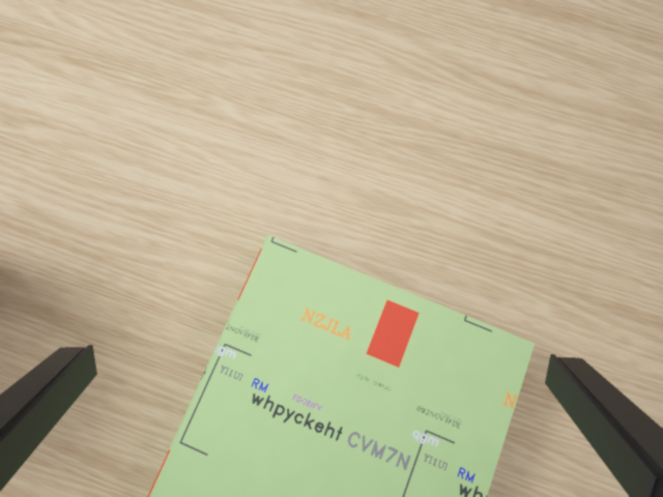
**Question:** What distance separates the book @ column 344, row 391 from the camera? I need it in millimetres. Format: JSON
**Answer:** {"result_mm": 200}

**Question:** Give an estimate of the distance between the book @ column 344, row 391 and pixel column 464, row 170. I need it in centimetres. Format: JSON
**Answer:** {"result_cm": 13.0}

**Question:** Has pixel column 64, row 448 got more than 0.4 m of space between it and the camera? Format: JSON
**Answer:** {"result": false}

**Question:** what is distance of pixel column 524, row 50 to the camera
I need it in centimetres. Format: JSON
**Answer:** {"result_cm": 26.0}

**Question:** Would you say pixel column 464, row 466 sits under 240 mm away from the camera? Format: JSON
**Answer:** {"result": true}

